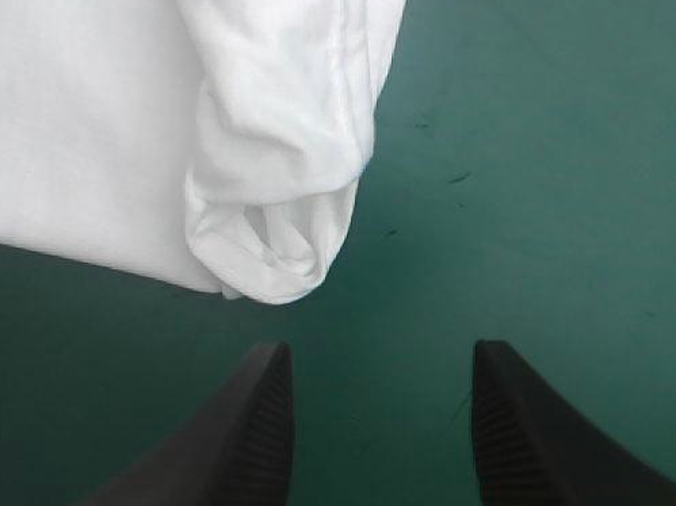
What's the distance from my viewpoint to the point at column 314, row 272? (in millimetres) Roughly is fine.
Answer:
approx. 230 millimeters
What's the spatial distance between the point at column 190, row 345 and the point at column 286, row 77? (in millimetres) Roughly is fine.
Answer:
approx. 101 millimeters
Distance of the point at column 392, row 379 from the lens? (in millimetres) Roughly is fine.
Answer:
approx. 246 millimeters
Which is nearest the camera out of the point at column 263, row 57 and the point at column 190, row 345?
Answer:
the point at column 263, row 57
